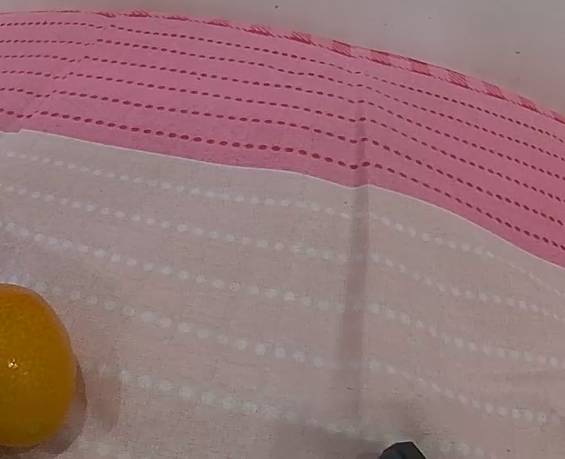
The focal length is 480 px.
nearest pick (pixel (373, 179), pixel (497, 34)) - Pixel (373, 179).
pixel (352, 95) camera depth - 24.4 cm.
pixel (226, 402)/pixel (82, 160) farther from lens - Pixel (82, 160).
deeper object, pixel (494, 424) vs pixel (351, 233) - Pixel (351, 233).
